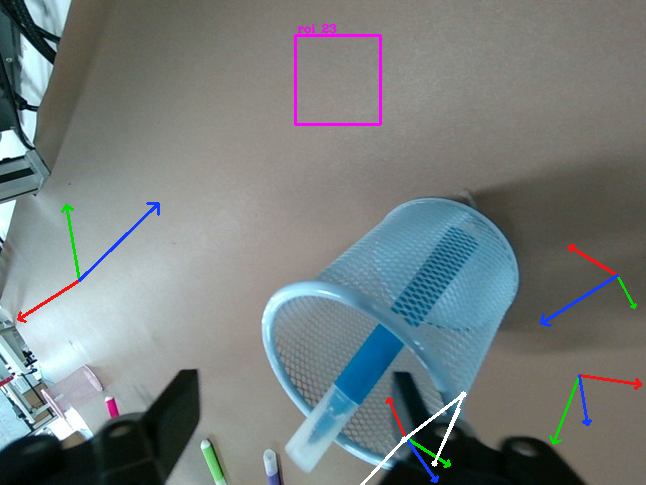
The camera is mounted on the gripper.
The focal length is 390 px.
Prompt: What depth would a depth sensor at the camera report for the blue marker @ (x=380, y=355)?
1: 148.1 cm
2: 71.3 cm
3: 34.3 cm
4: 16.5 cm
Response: 4

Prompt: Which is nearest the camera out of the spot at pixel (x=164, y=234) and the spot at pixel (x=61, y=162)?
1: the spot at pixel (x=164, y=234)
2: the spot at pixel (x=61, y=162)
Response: 1

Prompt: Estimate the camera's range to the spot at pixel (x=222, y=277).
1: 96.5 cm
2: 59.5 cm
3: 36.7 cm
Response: 3

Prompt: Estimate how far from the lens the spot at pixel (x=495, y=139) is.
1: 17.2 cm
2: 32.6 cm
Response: 1

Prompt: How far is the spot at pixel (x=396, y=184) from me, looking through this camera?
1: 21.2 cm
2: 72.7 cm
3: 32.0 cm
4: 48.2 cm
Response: 1

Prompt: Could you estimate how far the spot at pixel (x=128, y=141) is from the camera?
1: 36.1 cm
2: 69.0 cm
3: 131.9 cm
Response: 1

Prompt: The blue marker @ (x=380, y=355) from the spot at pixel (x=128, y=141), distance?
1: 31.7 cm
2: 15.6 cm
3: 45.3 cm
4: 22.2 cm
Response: 1

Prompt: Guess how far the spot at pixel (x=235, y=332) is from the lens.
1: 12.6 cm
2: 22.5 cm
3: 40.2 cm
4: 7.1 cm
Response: 3

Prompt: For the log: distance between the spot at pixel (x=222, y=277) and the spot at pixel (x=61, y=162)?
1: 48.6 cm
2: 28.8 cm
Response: 2

